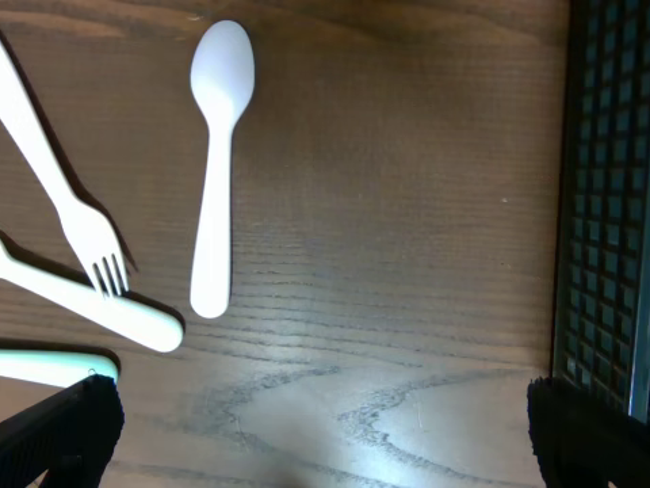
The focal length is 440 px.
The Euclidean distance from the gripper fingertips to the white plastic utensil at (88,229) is 19.8 centimetres.
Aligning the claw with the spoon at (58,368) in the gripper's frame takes 15.0 centimetres to the left and 10.4 centimetres down.
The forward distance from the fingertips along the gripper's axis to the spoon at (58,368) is 12.5 centimetres.
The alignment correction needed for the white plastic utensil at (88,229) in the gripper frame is 12.7 centimetres to the left and 2.7 centimetres down.
